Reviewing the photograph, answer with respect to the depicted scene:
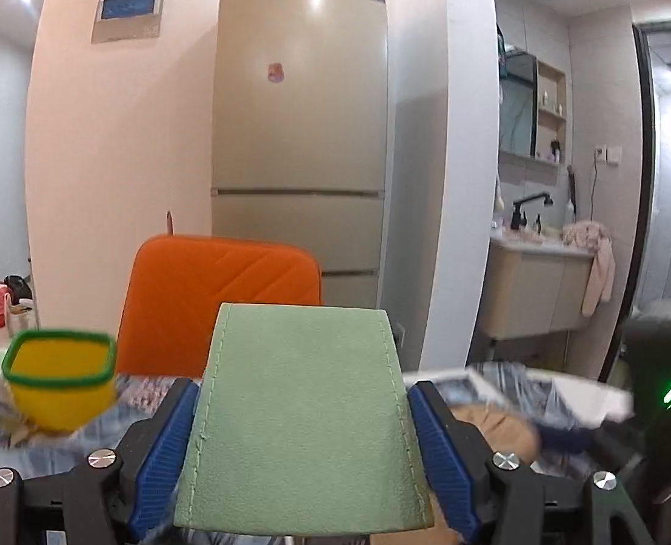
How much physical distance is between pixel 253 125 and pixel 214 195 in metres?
0.229

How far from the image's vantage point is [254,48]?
2.965ft

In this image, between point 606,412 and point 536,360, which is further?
point 536,360

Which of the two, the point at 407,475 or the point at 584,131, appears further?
the point at 584,131

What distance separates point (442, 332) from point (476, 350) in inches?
25.52

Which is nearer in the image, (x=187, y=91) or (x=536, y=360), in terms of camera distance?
(x=187, y=91)

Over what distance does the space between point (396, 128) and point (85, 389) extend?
1583 millimetres

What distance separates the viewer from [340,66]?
3.227 ft

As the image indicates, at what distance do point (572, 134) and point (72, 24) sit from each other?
2719 mm

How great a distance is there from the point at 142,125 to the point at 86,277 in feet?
2.352

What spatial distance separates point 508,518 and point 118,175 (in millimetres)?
1641

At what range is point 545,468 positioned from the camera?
0.333m

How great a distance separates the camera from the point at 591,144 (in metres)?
1.709

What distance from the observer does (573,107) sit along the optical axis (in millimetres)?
1794

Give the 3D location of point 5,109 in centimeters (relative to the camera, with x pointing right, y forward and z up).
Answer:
(-265.2, 192.7, 140.6)

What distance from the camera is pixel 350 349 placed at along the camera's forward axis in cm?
13.5

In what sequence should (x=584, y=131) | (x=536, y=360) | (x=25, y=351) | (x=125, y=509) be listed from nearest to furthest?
(x=125, y=509) → (x=25, y=351) → (x=584, y=131) → (x=536, y=360)

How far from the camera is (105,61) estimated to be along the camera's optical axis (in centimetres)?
117.1

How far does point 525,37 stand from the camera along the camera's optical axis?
1.621 m

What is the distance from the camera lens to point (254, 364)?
0.401 feet

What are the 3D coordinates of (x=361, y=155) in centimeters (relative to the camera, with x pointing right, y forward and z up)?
(8.1, 107.1, 34.6)

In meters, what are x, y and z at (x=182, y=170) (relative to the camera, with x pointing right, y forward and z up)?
(-0.621, 1.398, 0.427)

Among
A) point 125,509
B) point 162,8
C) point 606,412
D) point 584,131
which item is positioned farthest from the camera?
point 584,131
